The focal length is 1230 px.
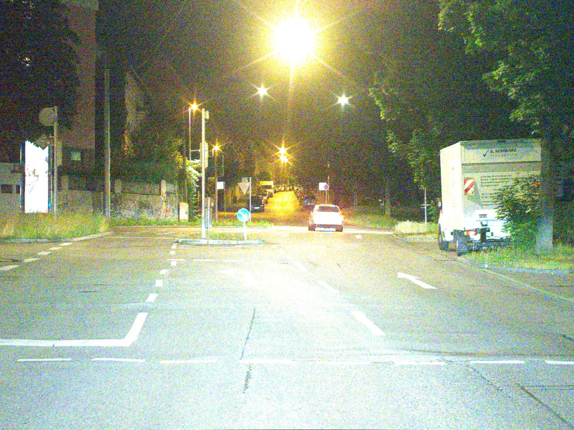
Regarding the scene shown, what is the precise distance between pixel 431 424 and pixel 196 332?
19.8 feet

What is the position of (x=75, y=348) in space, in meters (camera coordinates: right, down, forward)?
(-2.16, 1.35, 12.57)

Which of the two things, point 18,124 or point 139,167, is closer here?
point 18,124

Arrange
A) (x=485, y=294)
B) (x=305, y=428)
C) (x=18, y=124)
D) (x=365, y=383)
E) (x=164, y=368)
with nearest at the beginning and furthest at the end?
(x=305, y=428) < (x=365, y=383) < (x=164, y=368) < (x=485, y=294) < (x=18, y=124)

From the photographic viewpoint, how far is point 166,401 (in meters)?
9.38

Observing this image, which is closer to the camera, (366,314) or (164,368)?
(164,368)

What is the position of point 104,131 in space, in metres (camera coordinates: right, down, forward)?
(-10.84, -4.96, 73.38)

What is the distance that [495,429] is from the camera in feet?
26.8

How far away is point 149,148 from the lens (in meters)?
76.5

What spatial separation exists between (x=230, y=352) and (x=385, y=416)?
367cm

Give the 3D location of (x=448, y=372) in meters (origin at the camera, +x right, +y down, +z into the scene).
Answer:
(1.44, 1.40, 10.96)

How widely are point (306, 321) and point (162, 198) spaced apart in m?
57.3

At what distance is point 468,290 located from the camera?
21.3m

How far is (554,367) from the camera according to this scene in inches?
446

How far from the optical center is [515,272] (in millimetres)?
26106

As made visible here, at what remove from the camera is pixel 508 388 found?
10014 millimetres

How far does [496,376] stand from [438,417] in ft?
6.97

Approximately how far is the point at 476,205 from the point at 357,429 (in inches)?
933

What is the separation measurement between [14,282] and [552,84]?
40.4ft

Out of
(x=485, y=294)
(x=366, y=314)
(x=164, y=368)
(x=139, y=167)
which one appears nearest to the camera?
(x=164, y=368)

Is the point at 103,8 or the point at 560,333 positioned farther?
the point at 103,8

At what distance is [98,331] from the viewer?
45.9 feet

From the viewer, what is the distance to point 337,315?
16295mm
